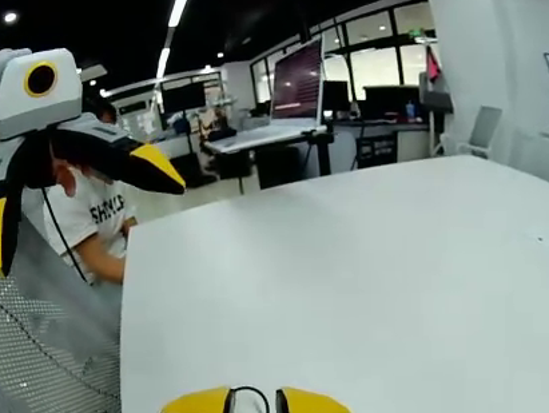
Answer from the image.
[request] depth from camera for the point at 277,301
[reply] roughly 10.5 inches
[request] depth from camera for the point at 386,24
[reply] roughly 111.0 inches
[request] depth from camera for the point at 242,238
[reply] roughly 16.0 inches
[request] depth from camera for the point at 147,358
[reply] roughly 7.9 inches
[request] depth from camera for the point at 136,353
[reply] roughly 8.1 inches
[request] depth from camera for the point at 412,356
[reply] roughly 7.1 inches
